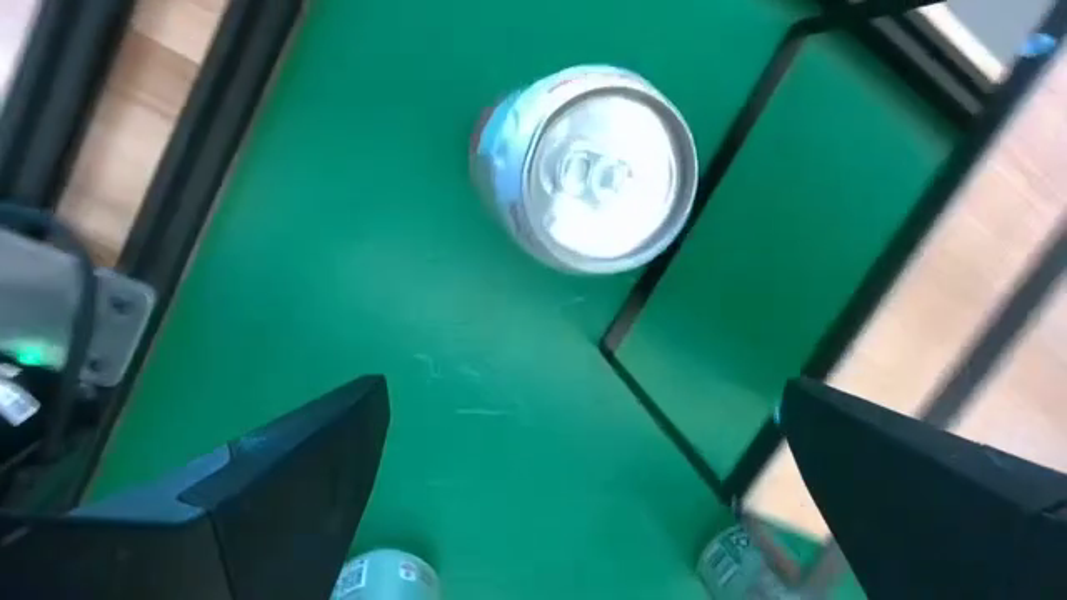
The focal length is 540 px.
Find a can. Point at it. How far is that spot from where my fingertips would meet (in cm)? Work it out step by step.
Where the fingertips would meet: at (588, 399), depth ~ 11.0 cm
Can: at (584, 149), depth ~ 15.4 cm
Forward = object depth - fingertip depth = 15.4 - 11.0 = 4.4 cm
Right of the fingertips ~ 0.3 cm
Down from the fingertips ~ -6.4 cm
Distance = sqrt(forward**2 + right**2 + down**2) = sqrt(4.4**2 + 0.3**2 + (-6.4)**2) = 7.8 cm
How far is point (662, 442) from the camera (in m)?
0.337
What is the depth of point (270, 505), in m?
0.066
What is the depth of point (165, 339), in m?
0.266
